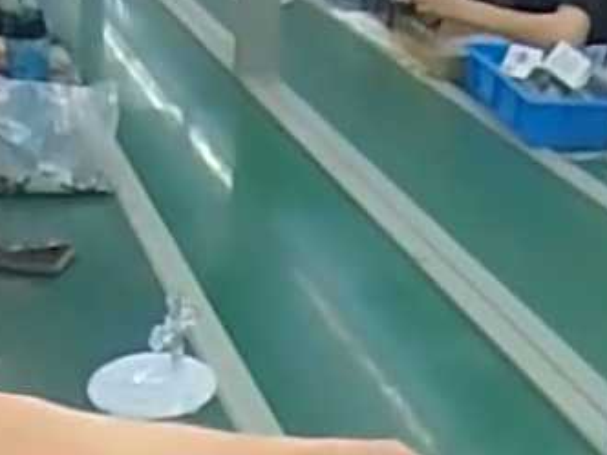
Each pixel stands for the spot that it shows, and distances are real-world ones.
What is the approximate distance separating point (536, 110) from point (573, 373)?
2.888 ft

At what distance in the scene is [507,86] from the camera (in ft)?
7.036

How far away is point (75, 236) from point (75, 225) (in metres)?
0.018

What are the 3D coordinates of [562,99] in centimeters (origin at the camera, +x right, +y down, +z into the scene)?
(46.0, -22.8, 205.5)

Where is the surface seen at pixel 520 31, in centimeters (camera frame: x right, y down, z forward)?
(42.6, -38.5, 227.8)

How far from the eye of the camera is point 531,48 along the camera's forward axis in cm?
216.5

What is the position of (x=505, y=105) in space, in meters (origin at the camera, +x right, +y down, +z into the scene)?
(0.376, -0.228, 2.158)

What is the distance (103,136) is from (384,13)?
0.993 meters

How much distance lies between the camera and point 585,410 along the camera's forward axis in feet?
4.161

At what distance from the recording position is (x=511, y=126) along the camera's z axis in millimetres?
2137

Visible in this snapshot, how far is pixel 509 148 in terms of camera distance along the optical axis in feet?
7.306

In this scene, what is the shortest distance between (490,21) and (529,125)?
12.86 inches

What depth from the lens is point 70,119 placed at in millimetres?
1797

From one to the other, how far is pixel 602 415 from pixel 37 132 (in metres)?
0.976

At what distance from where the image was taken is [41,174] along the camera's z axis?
1.699 m

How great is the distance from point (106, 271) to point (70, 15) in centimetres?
101.7

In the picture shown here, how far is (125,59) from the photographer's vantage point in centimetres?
256.9

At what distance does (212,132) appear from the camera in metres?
2.204
